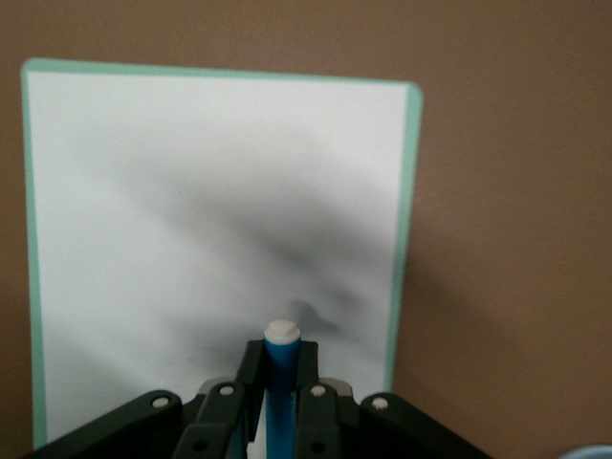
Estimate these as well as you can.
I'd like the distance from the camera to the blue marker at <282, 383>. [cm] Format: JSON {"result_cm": 15.1}
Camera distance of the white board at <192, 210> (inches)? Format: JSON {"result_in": 8.3}
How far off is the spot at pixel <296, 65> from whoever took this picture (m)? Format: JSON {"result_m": 0.201}
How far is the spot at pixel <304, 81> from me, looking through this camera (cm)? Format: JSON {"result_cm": 20.1}
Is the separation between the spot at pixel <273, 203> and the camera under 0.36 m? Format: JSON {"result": true}
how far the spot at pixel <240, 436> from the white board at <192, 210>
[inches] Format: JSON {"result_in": 5.3}
